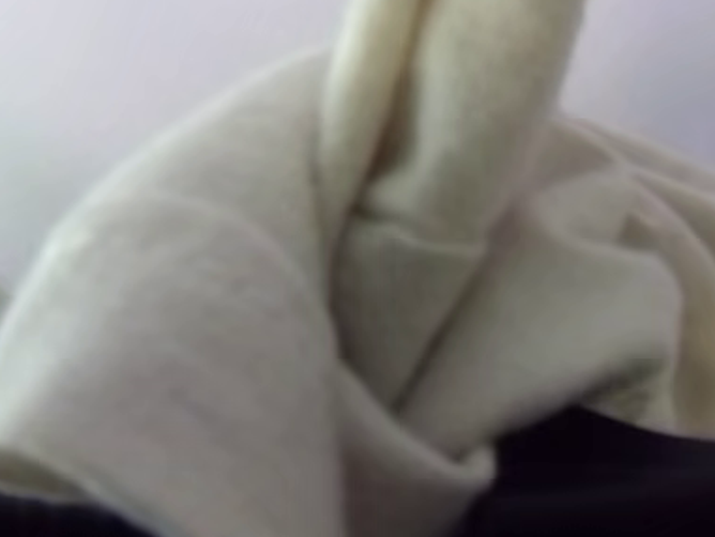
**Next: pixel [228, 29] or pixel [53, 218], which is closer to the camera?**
Pixel [228, 29].

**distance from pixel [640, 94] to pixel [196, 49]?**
36.9 cm.

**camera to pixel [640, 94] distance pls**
45.9 cm.

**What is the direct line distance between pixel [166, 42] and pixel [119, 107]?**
12.2 cm.

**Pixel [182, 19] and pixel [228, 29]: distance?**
4.0 cm.

